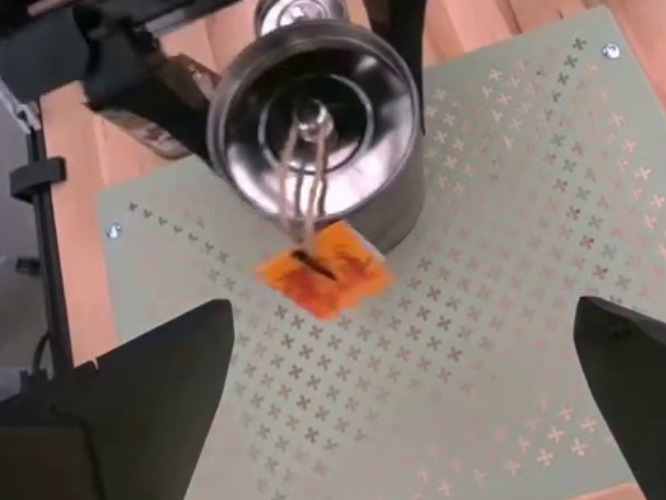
Estimate the sideways and vertical offset of the silver lidded tin at [320, 118] from the gripper's line of sight. Measure in millimetres.
24 millimeters left and 34 millimeters up

Tell me the along-axis distance from the gripper's tips to the silver lidded tin at [320, 118]. Measure in millimetres.
75 millimeters

